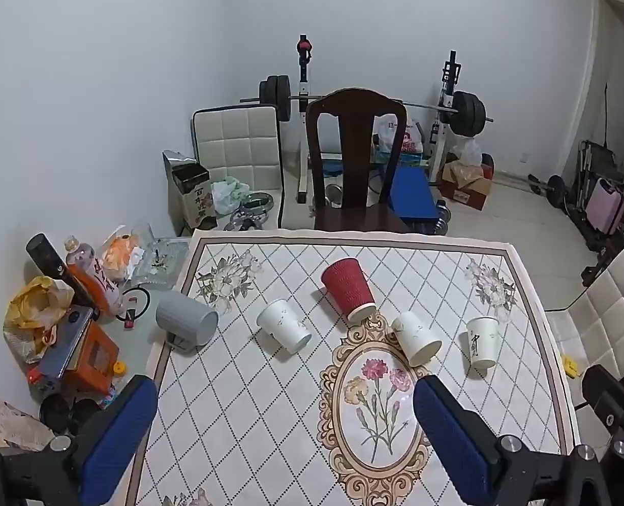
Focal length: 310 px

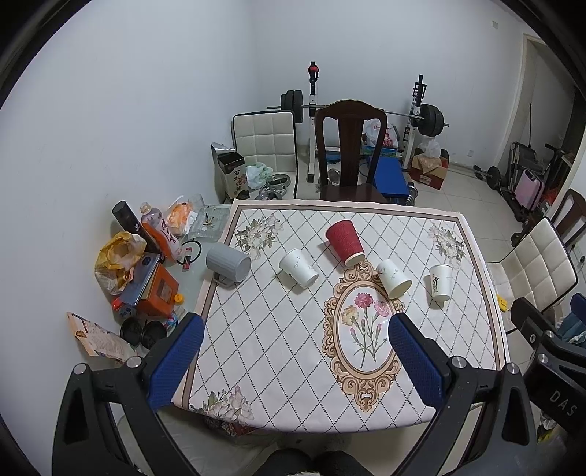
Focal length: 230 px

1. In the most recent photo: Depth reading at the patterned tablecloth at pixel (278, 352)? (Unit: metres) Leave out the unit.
0.48
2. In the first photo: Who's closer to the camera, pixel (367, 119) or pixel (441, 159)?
pixel (367, 119)
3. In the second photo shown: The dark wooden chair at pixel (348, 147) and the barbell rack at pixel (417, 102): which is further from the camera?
barbell rack
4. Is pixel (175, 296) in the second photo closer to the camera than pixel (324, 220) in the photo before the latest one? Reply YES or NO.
YES.
